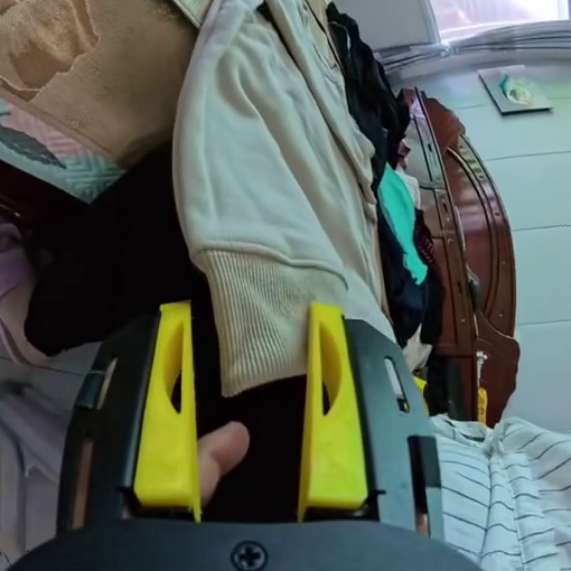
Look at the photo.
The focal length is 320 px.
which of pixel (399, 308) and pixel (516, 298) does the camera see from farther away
Pixel (516, 298) is the more distant one.
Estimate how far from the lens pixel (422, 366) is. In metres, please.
2.87 meters from the camera.
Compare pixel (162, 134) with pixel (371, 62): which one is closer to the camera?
Pixel (162, 134), by the look of it.
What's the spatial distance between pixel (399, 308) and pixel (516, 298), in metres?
Roughly 2.56 meters.
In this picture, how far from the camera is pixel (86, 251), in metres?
Its depth is about 0.69 meters.
